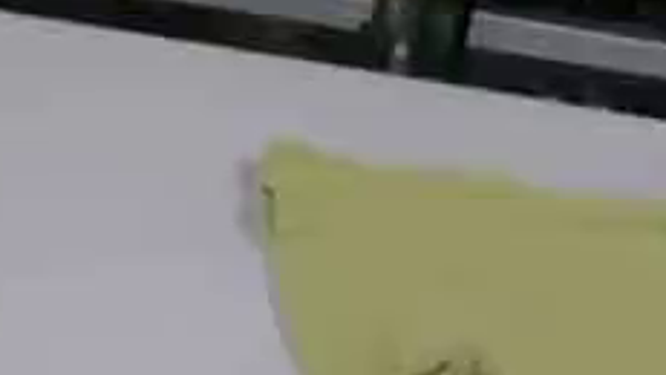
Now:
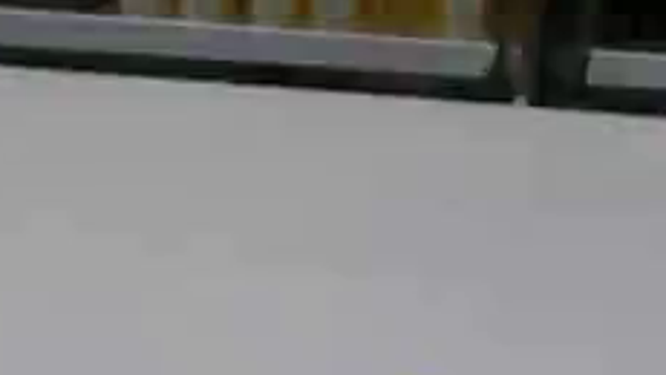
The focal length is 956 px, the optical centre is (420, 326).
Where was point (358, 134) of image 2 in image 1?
[240, 99]
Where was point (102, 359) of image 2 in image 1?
out of view
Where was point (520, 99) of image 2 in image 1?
[402, 59]
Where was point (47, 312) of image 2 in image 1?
out of view
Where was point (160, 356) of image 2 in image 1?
out of view
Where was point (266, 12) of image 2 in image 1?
out of view
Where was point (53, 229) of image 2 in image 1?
out of view
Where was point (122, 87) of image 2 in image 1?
out of view
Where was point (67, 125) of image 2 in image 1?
out of view
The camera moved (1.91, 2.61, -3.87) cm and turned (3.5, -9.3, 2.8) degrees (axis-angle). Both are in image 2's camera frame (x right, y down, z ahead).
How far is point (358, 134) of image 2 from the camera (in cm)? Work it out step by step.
Same point in image 1: (240, 99)
Lens distortion: small
Without the rotation = (240, 99) rotated by (-3.5, 9.3, -2.8) degrees = (389, 168)
Parallax in y = 168 - 134 = 34 px
Pixels from centre = 168 - 326 = -158 px
Depth = (focal length · move down - pixels from centre · move ahead) / parallax = (956 · 2.61 - (-158) · (-3.87)) / 34 = (2495.16 - 611.46) / 34 = 1883.7 / 34 = 55.4 cm
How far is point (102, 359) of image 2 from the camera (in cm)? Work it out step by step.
Same point in image 1: out of view, so can't triangulate
Depth by eye ≈ 31.8 cm
